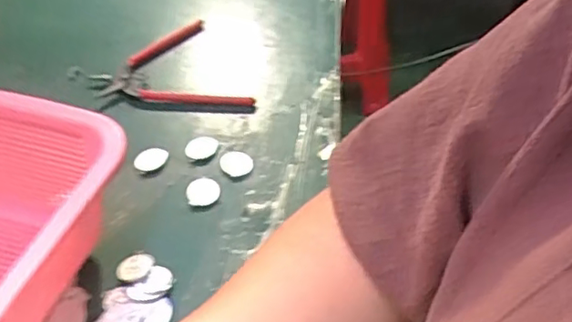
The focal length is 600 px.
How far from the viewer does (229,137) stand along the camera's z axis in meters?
0.489

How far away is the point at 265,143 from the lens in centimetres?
48.2

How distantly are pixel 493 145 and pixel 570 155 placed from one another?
0.031 meters

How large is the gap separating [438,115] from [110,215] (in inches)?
10.06

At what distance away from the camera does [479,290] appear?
0.230 m

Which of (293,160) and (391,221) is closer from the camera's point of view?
(391,221)

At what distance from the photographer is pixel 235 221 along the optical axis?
0.422m

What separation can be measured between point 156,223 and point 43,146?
9.1 centimetres

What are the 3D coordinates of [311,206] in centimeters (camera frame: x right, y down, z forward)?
(1.5, 2.6, 34.1)

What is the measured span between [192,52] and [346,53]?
3.322 ft

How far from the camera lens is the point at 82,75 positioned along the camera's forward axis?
539 millimetres

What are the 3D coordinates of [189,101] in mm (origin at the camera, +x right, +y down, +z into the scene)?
(-82, -51, 512)

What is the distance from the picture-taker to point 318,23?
61.9cm

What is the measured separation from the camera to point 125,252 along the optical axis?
1.305 feet

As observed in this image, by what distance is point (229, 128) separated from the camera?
1.622 ft

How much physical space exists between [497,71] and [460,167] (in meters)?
0.040

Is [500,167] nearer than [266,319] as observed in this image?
Yes

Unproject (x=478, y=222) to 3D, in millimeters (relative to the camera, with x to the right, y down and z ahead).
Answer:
(75, 24, 232)

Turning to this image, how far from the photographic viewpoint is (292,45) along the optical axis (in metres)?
0.592

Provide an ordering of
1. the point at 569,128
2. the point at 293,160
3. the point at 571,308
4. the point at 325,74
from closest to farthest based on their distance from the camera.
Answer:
the point at 571,308 < the point at 569,128 < the point at 293,160 < the point at 325,74

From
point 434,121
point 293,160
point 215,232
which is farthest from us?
point 293,160

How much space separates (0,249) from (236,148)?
0.184 m

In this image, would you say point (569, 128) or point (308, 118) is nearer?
point (569, 128)
